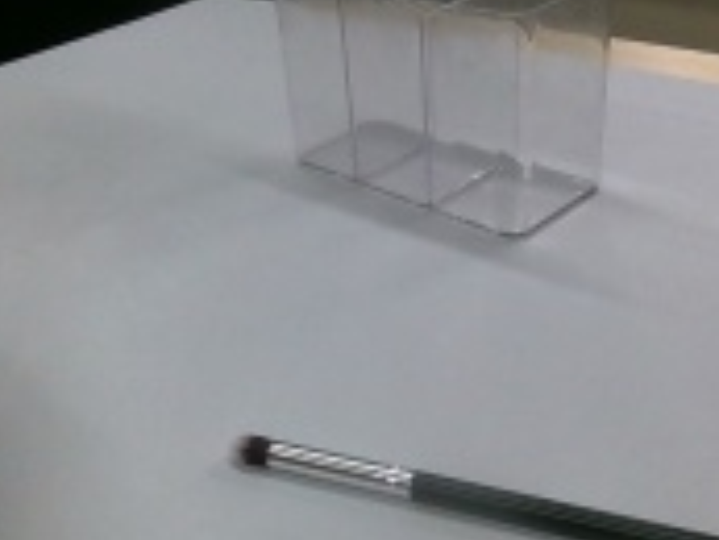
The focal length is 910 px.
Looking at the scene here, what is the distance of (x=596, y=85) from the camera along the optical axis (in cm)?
33.5

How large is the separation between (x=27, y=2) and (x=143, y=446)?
2.636ft

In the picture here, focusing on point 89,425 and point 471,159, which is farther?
point 471,159

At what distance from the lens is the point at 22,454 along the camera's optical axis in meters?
0.254

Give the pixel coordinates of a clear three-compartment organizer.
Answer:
[446,68]

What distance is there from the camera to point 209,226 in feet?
1.205

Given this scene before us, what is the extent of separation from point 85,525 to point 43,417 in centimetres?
5.1

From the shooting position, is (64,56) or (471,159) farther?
(64,56)

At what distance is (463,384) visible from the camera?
267 millimetres

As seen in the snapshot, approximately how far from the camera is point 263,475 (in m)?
0.241

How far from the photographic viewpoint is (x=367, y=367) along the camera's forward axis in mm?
277

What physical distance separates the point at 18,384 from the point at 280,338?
0.280 ft

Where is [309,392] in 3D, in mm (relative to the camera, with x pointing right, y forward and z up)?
(-15, 269, -37)

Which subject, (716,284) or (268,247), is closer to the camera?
(716,284)

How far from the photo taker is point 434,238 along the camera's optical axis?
343 mm

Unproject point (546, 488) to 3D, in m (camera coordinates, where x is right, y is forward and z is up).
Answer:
(0.047, 0.229, -0.055)

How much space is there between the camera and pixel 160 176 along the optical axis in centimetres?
41.2

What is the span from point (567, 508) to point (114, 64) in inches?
17.70

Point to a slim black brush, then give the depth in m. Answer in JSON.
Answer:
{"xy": [542, 508], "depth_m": 0.216}
